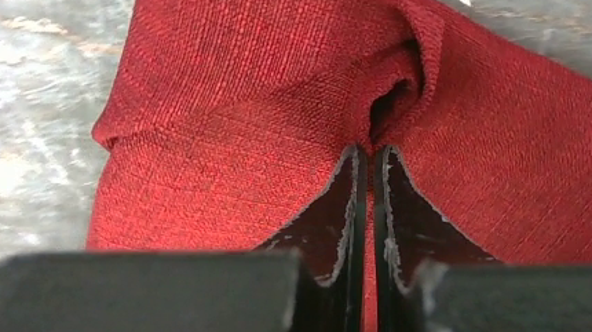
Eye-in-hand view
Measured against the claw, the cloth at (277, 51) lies left.
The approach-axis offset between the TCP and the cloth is 14 mm.
